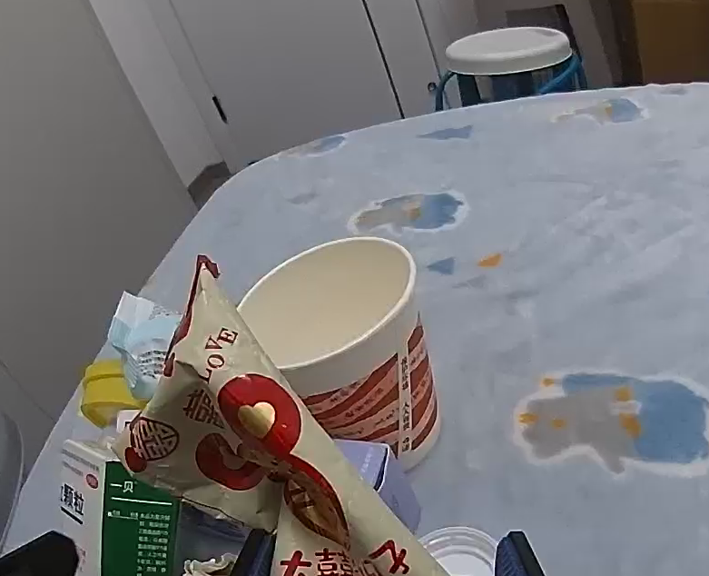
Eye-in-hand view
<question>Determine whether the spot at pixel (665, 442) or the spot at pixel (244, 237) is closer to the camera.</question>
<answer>spot at pixel (665, 442)</answer>
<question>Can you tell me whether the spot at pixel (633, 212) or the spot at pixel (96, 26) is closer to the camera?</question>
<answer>spot at pixel (633, 212)</answer>
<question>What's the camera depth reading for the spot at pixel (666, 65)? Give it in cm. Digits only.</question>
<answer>119.0</answer>
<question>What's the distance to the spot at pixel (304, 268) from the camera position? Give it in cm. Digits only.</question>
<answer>22.8</answer>
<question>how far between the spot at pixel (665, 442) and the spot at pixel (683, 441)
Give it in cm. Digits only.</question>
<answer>0.7</answer>
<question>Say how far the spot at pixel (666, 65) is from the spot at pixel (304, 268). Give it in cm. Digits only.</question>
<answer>138.1</answer>
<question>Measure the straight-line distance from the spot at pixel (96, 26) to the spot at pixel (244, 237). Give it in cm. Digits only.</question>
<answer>68.4</answer>
